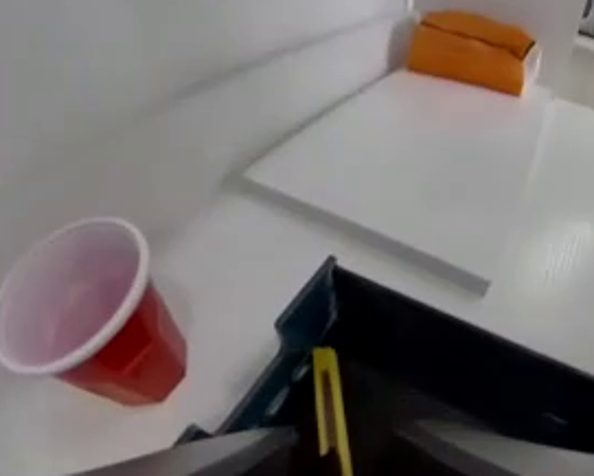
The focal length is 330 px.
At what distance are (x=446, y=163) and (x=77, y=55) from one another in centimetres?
27.3

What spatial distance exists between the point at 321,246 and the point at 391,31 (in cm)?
34.5

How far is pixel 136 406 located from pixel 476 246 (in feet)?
0.73

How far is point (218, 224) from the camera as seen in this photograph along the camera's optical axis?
9.68 inches

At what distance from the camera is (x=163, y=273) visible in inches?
8.63

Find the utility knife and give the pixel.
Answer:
[329,413]

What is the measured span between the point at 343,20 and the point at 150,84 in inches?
9.25

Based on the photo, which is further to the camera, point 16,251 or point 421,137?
point 421,137

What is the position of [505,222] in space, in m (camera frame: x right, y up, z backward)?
(0.146, 0.013, -0.209)

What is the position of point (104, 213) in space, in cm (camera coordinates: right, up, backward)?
(-12.9, 1.8, -20.6)

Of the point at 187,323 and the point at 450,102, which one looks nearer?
the point at 187,323

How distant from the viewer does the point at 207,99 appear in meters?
0.24

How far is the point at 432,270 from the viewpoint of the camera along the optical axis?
0.20 m

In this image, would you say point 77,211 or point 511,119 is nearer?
point 77,211

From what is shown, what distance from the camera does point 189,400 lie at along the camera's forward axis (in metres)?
0.15

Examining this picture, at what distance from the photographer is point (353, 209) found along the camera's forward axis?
0.23m

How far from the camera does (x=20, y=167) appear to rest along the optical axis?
16.2 centimetres

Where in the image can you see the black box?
[485, 356]

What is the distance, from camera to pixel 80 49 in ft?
0.54
